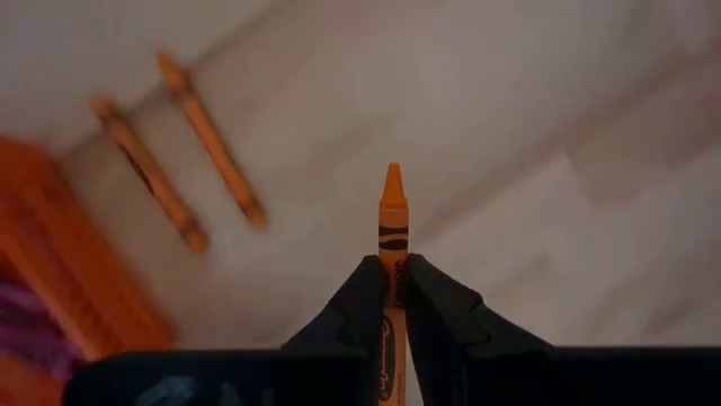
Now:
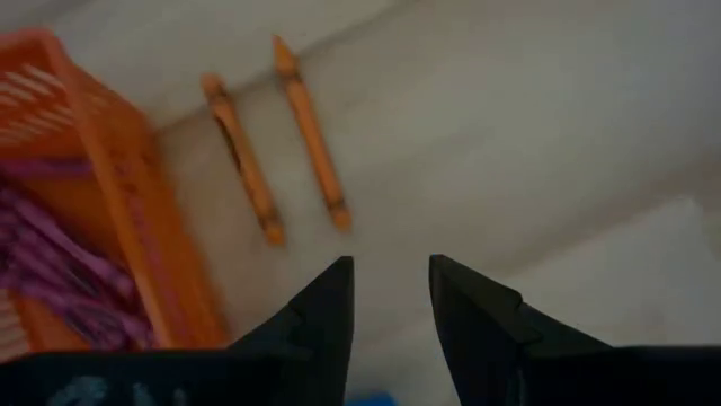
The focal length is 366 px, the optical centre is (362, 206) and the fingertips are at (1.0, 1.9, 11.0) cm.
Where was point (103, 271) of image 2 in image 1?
[28, 302]
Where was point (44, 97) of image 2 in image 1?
out of view
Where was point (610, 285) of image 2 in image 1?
[512, 242]
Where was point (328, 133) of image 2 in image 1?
[230, 141]
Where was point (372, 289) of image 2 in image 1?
[297, 277]
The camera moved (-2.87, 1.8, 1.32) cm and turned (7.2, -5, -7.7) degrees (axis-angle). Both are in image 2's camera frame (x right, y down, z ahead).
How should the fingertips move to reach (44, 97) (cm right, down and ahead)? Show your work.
In image 1: out of view, so can't triangulate
Depth by eye ≈ 13.9 cm
Right of the camera ≈ -12.3 cm
Down from the camera ≈ -4.2 cm
Offset = (right, down, depth) − fingertips = (-12.3, -4.2, 13.9) − (1.0, 1.9, 11.0) = (-13.3, -6.1, 2.9) cm
Between the fingers? no
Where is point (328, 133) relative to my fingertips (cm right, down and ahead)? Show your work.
In image 1: (230, 141)
Lens distortion: small
Without the rotation = (230, 141) rotated by (-7.2, 5, 7.7) degrees = (273, 174)
Disparity in x = 273 − 328 = -55 px
Pixels from centre = 273 − 362 = -89 px
Depth = (focal length × move right − pixels from centre × move ahead) / disparity = (366 × (-2.87) − (-89) × 1.32) / (-55) = (-1050.42 − (-117.48)) / (-55) = -932.94 / (-55) = 17.0 cm
Right of the camera = (x − centre x) × depth / focal length = (328 − 362) × 17.0 / 366 = -1.6 cm
Down from the camera = (y − centre y) × depth / focal length = (133 − 206) × 17.0 / 366 = -3.4 cm
Offset = (right, down, depth) − fingertips = (-1.6, -3.4, 17.0) − (1.0, 1.9, 11.0) = (-2.6, -5.3, 6.0) cm
Between the fingers? no
